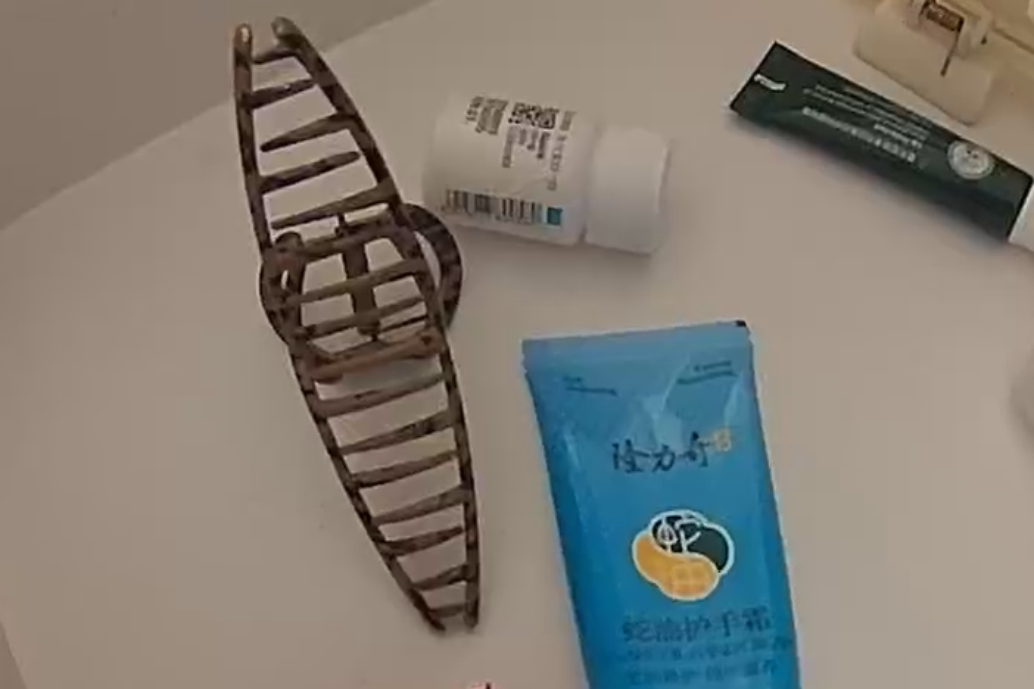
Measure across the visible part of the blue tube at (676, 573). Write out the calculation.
Actual size: about 4.0 cm
Edge pixels: (570, 590), (784, 557)
Size in the image = sqrt((784 - 570)^2 + (590 - 557)^2) = 217 px
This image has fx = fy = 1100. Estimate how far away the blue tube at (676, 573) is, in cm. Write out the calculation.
Distance = focal length * actual size / size in the image = 1100 * 4.0 / 217 = 20.3 cm
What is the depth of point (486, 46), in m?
0.250
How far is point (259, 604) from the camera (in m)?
0.210
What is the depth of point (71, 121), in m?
0.232
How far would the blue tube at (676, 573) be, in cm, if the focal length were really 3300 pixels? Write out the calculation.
Distance = focal length * actual size / size in the image = 3300 * 4.0 / 217 = 60.8 cm
